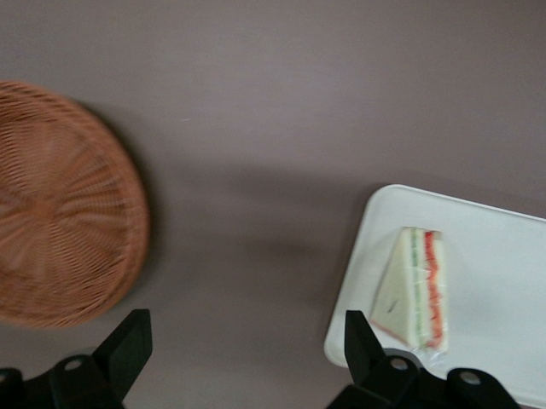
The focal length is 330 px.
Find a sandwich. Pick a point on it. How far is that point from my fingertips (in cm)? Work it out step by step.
Where the fingertips would meet: at (250, 314), depth ≈ 16.3 cm
Sandwich: at (413, 288), depth ≈ 36.7 cm
Forward = object depth − fingertip depth = 36.7 − 16.3 = 20.4 cm
Right of the fingertips ≈ 16.6 cm
Down from the fingertips ≈ 3.6 cm
Straight-line distance = √(forward² + right² + down²) = √(20.4² + 16.6² + 3.6²) = 26.5 cm
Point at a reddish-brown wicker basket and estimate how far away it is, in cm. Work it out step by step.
Location: (60, 205)
Edge pixels: (75, 102), (75, 325)
Apparent span = 325 − 102 = 223 px
Physical span ≈ 26.8 cm
Depth = focal length × physical span / apparent span = 330 × 26.8 / 223 = 39.7 cm
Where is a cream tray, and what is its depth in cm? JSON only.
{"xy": [502, 256], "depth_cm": 42.5}
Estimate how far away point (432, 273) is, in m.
0.374
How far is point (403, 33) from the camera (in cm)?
36.8
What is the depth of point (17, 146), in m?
0.401
